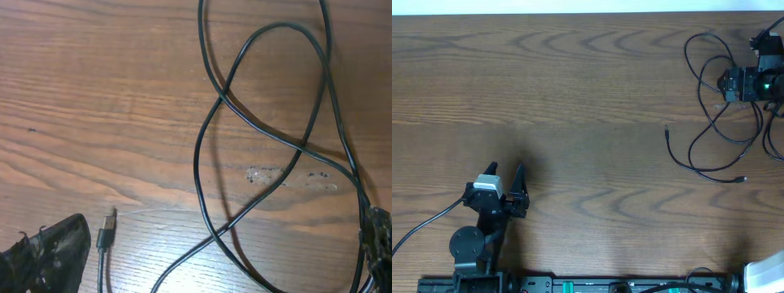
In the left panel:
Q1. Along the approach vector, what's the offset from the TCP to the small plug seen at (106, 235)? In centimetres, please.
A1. 13.4

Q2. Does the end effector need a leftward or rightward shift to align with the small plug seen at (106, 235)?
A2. left

